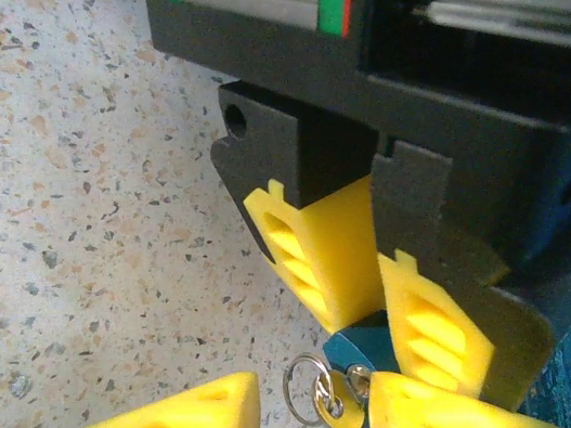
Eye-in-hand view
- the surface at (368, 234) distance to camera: 8.7 cm
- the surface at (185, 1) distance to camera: 6.7 cm
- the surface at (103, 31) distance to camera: 12.4 cm
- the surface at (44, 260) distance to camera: 10.7 cm
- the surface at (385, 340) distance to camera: 9.7 cm
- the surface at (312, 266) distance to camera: 8.4 cm
